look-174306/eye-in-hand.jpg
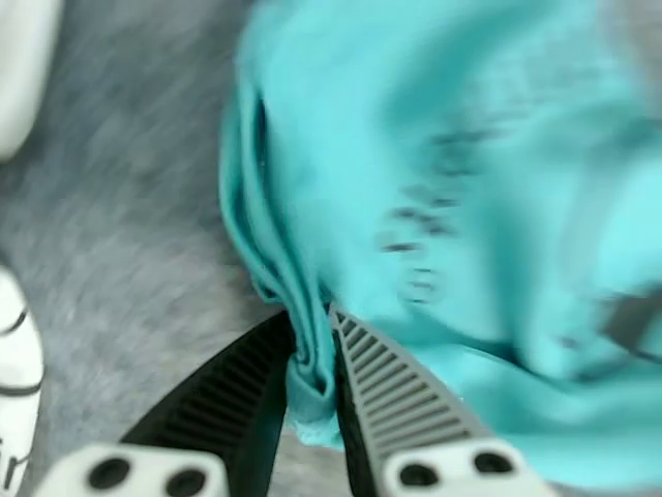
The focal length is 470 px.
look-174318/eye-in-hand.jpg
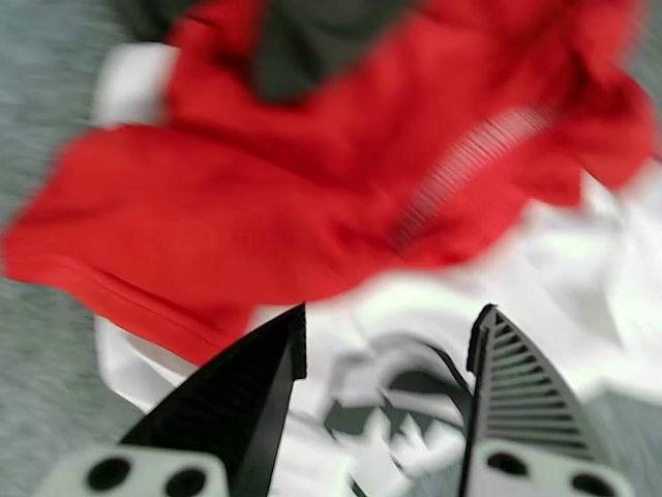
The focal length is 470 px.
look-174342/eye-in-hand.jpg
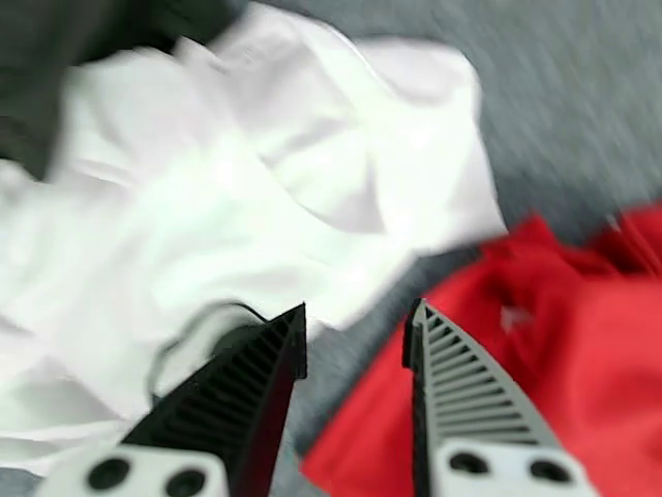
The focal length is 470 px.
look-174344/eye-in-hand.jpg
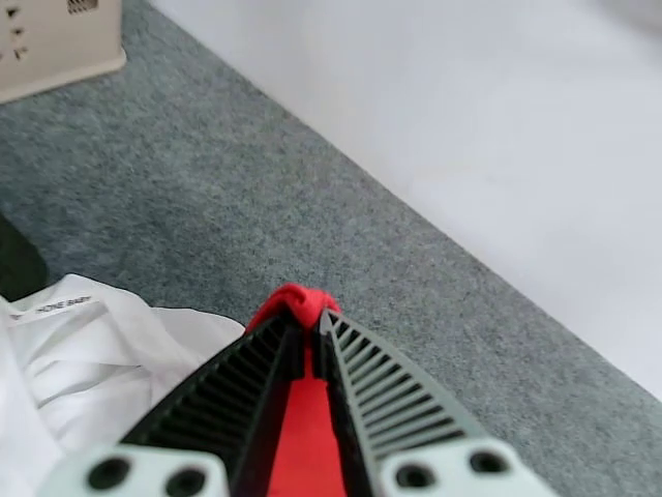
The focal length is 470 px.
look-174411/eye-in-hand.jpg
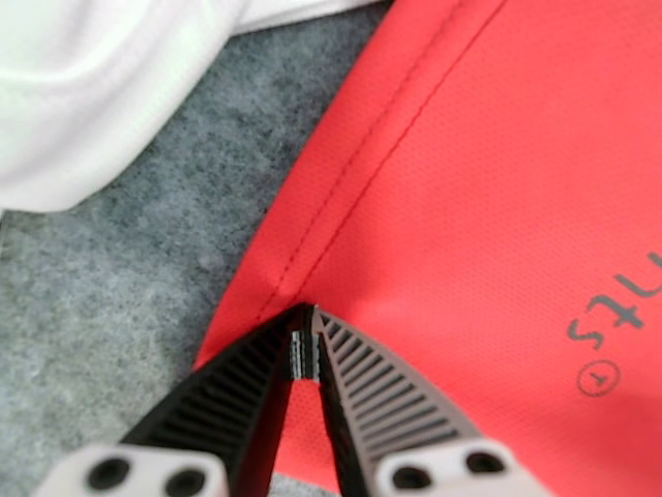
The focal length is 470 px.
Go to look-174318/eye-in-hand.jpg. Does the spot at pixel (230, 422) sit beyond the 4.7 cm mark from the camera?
yes
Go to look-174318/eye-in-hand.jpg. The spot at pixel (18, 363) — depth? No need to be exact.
23 cm
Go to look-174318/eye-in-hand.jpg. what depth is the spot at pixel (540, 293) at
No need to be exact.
23 cm
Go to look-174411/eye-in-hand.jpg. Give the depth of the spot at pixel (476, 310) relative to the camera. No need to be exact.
14 cm
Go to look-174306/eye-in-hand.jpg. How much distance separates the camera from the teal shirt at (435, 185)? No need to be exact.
13 cm
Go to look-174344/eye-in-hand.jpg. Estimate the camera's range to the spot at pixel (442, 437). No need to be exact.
8 cm
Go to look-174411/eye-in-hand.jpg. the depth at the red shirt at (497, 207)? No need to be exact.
13 cm
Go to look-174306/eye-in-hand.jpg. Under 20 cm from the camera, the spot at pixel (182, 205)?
yes
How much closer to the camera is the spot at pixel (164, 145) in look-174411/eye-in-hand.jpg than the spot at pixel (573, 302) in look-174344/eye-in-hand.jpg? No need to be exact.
28 cm
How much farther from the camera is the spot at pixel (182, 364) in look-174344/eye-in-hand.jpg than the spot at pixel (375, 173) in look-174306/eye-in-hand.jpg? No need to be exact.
12 cm
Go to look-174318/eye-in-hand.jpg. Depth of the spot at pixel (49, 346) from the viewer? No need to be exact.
23 cm
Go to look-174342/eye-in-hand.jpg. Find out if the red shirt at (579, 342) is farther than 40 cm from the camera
no
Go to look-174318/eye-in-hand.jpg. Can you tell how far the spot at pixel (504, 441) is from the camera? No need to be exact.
8 cm
